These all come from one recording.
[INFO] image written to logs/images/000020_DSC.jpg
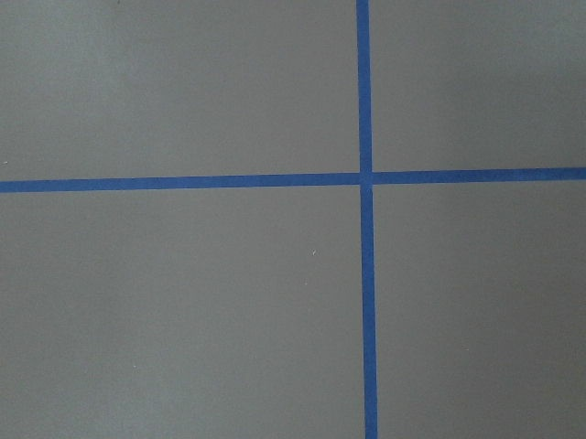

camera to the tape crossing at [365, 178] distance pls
35 centimetres.

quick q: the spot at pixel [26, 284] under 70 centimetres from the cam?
yes

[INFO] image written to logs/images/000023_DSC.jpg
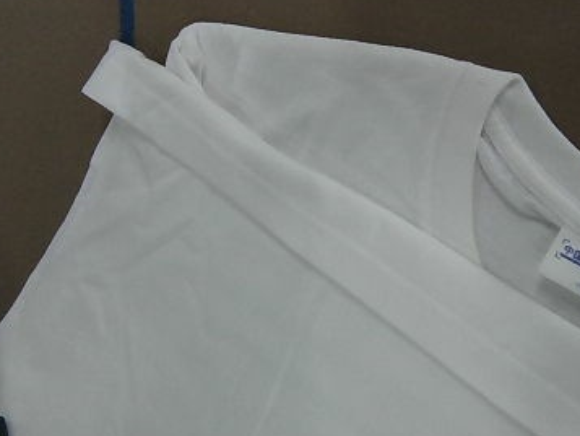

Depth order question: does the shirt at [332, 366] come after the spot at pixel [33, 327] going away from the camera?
no

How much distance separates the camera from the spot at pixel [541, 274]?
The depth is 33 centimetres.

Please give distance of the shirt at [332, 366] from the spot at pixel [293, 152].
~11 centimetres

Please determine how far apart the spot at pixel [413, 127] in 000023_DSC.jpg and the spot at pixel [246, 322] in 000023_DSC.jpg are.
13 centimetres or so.

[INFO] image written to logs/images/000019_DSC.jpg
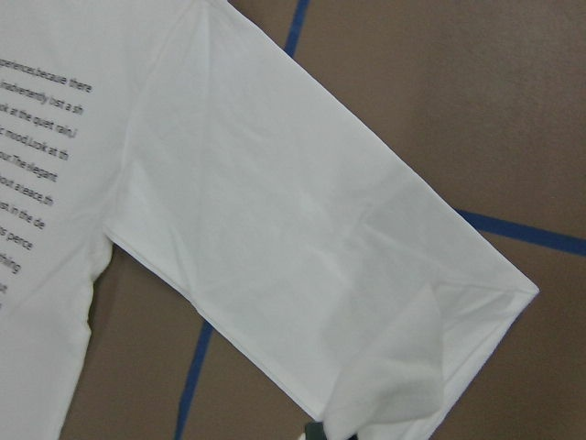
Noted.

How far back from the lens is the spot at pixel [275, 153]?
It's roughly 33 centimetres from the lens.

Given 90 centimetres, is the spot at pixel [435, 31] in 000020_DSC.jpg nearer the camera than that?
yes

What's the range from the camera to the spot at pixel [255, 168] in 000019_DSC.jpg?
It's 33 centimetres away.

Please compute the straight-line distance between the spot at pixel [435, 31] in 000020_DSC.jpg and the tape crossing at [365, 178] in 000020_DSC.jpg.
Around 13 centimetres.

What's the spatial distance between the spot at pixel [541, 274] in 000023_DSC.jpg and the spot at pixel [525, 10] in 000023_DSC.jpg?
Approximately 12 centimetres.

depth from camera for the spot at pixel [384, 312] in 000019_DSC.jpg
About 29 centimetres from the camera.

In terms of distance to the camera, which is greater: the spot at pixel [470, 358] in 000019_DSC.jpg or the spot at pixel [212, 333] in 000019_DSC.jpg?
Farther: the spot at pixel [212, 333] in 000019_DSC.jpg

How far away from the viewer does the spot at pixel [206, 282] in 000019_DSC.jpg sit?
Close to 33 centimetres.

